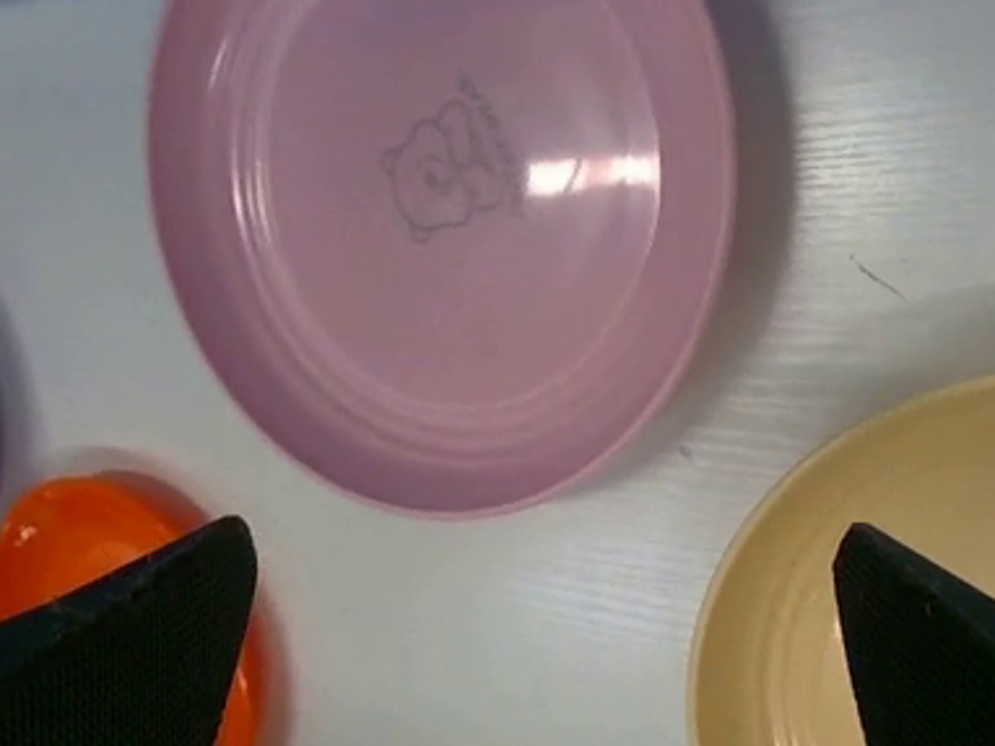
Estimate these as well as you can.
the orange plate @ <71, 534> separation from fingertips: 33.3 cm
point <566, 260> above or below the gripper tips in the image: above
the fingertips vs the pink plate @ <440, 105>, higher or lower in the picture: lower
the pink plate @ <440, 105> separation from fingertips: 18.9 cm
